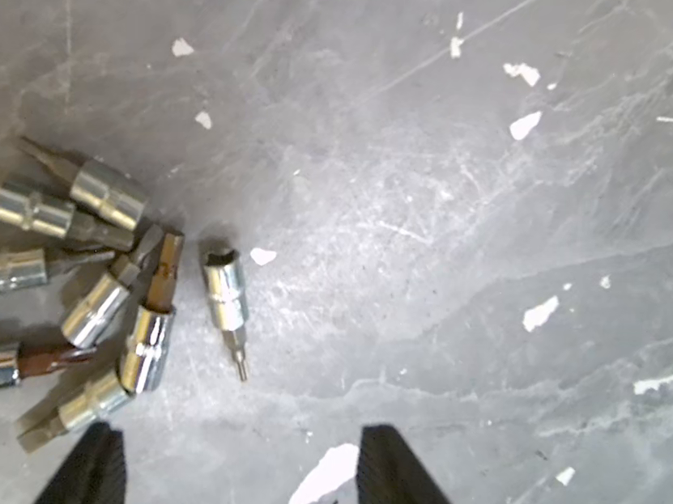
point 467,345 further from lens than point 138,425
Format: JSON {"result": true}
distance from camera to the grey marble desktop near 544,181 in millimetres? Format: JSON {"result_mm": 170}
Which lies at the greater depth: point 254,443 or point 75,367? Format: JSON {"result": "point 254,443"}
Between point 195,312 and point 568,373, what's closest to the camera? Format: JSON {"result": "point 195,312"}
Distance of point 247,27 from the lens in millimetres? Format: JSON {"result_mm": 130}
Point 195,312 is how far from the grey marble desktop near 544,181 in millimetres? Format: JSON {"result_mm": 106}
